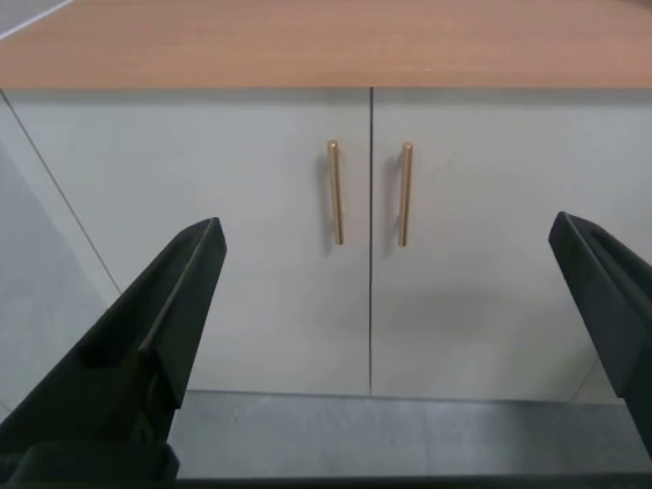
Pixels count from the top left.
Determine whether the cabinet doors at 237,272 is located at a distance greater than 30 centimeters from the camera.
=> yes
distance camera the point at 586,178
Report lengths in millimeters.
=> 467 millimeters
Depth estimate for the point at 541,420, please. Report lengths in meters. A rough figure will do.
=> 0.87 meters
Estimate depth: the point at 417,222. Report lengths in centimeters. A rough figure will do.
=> 53 centimeters
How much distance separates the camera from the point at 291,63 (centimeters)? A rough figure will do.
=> 40 centimeters
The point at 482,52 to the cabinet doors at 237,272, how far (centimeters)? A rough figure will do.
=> 41 centimeters
